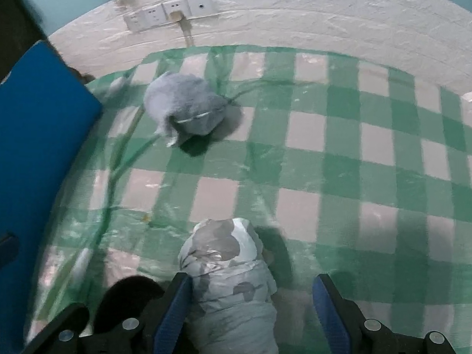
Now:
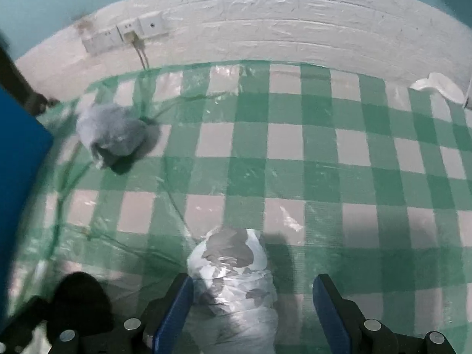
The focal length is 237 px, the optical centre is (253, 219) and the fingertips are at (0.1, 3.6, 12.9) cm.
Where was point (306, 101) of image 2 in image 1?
[394, 105]
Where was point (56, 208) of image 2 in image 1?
[107, 187]
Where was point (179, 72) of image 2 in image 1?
[260, 52]
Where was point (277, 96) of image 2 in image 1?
[366, 95]
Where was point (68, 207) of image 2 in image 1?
[124, 188]
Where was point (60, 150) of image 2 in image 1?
[114, 122]
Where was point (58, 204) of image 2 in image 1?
[110, 183]
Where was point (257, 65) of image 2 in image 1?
[344, 59]
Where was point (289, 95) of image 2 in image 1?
[377, 96]
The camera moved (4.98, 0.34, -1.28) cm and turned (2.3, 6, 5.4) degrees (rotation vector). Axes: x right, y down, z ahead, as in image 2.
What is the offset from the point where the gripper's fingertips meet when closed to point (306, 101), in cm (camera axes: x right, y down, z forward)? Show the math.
Match in image 1: (394, 105)
Lens distortion: too large to triangulate
Depth ≈ 19.4 cm
Right of the camera ≈ 4.9 cm
Down from the camera ≈ -10.9 cm
Offset = (right, down, depth) − fingertips = (4.9, -10.9, 19.4) − (0.1, 3.6, 12.9) = (4.8, -14.5, 6.5) cm
Between the fingers? no
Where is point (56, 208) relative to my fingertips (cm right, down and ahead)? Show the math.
Match in image 1: (107, 187)
Lens distortion: too large to triangulate
Depth ≈ 16.5 cm
Right of the camera ≈ -18.6 cm
Down from the camera ≈ -1.0 cm
Offset = (right, down, depth) − fingertips = (-18.6, -1.0, 16.5) − (0.1, 3.6, 12.9) = (-18.7, -4.6, 3.6) cm
Between the fingers? no
